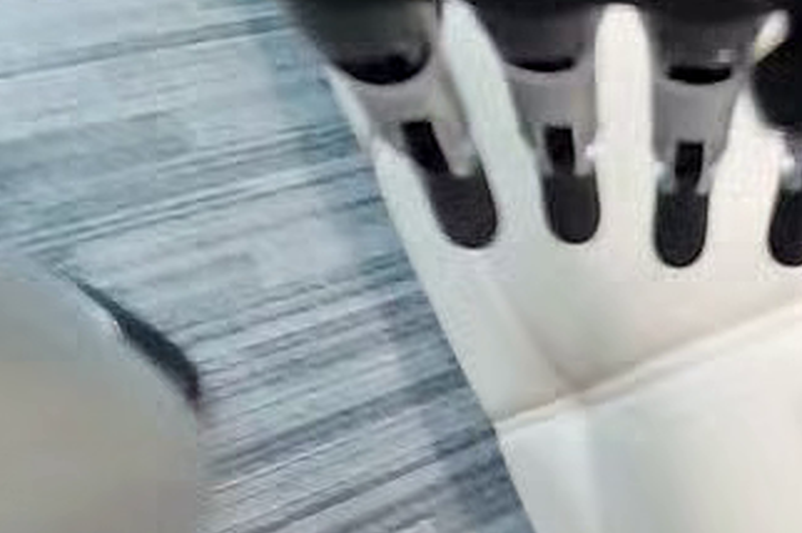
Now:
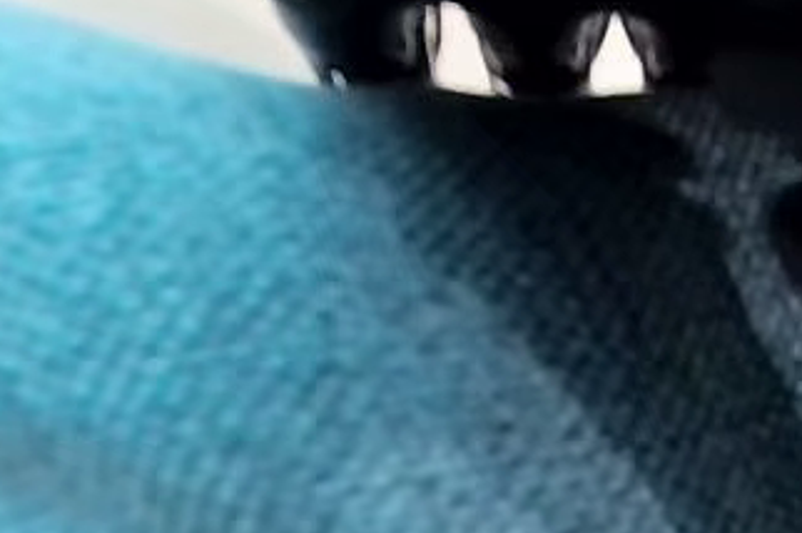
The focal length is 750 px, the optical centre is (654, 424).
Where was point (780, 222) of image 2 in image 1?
on the gripper
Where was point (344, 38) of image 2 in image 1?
on the gripper
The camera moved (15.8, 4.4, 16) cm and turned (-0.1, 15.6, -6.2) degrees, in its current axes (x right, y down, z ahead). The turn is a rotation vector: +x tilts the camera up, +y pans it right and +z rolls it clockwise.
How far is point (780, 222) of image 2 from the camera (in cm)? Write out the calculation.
Match in image 1: it moves with the camera, so can't triangulate
Estimated depth ≈ 6.7 cm
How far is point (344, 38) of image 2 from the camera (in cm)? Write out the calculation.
Match in image 1: it moves with the camera, so can't triangulate
Estimated depth ≈ 9.2 cm
